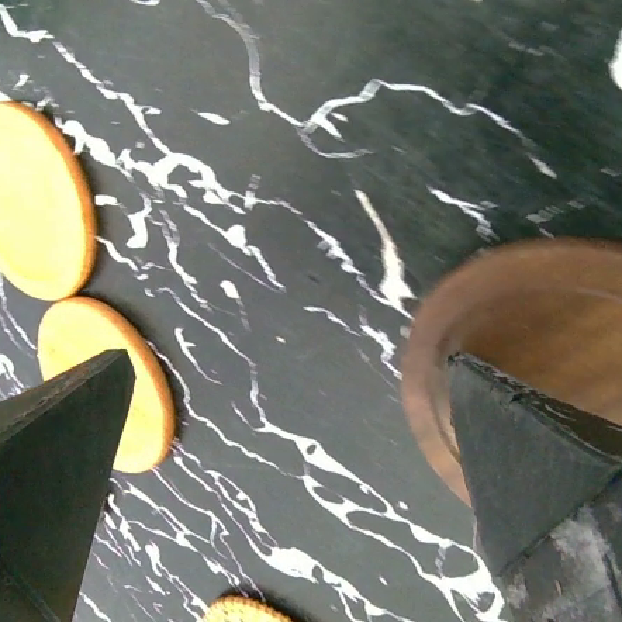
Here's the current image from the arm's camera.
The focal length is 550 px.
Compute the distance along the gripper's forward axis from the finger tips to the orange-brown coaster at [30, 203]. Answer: Roughly 10.4 cm
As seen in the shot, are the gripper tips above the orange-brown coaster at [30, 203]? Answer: No
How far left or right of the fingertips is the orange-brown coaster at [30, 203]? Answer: 11.5 cm left
